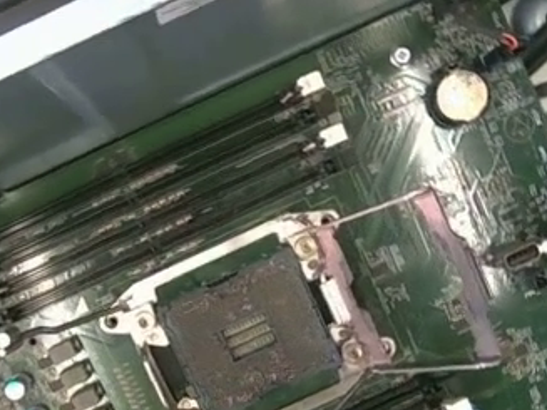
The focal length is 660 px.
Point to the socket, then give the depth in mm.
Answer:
(243,333), 260 mm

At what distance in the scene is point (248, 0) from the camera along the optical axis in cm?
17.4

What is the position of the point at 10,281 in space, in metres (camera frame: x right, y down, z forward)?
(-0.103, 0.030, 0.251)

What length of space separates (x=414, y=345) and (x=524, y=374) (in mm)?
48

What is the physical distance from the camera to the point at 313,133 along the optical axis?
262 millimetres

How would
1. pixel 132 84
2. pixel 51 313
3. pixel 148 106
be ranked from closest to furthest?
pixel 132 84 → pixel 148 106 → pixel 51 313

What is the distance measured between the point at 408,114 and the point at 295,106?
0.151ft

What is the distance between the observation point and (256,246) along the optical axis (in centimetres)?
26.2

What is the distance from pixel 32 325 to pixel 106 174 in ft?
0.219

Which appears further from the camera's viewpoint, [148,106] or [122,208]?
[122,208]

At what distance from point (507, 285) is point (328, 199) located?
81 mm

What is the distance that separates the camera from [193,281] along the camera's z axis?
259mm

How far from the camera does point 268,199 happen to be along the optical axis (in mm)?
261

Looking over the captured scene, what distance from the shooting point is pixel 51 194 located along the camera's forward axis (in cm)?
25.7

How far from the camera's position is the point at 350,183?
26.9 centimetres

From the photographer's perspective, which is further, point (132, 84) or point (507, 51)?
point (507, 51)

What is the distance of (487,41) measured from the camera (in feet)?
0.902

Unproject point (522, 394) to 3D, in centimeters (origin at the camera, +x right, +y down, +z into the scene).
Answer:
(10.3, 7.8, 27.3)
